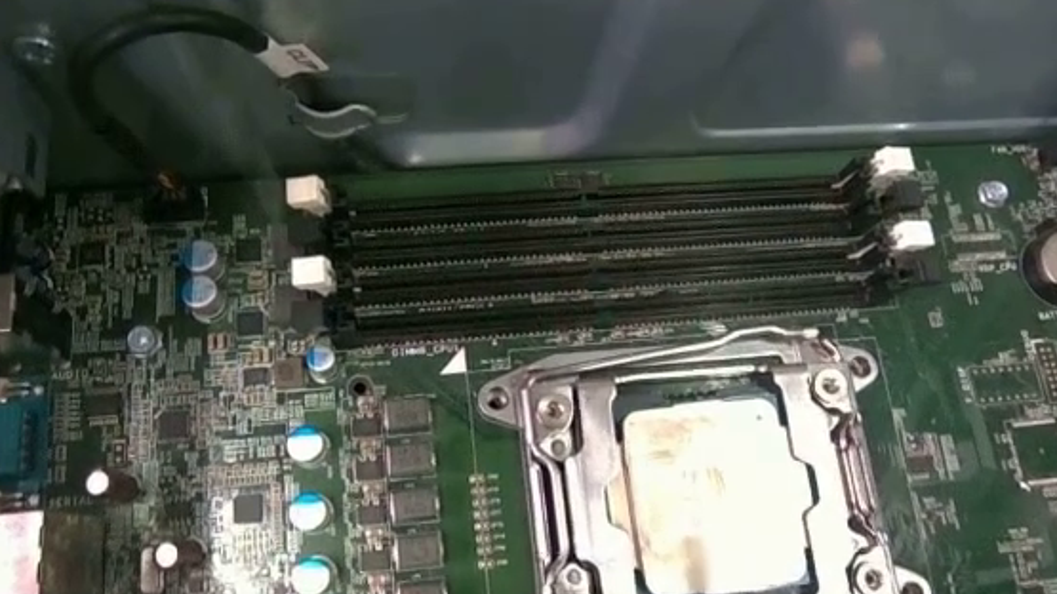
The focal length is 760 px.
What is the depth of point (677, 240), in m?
0.195
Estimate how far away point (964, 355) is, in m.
0.197
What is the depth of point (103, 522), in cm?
16.5
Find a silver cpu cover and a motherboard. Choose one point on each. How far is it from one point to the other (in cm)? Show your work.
Silver cpu cover: pixel (699, 473), depth: about 17.4 cm
Motherboard: pixel (349, 415), depth: about 17.7 cm
Offset across the image: about 8.2 cm
Depth offset = 17.7 - 17.4 = 0.3 cm
Straight-line distance = sqrt(offset across the image^2 + depth offset^2) = sqrt(8.2^2 + 0.3^2) = 8.2 cm
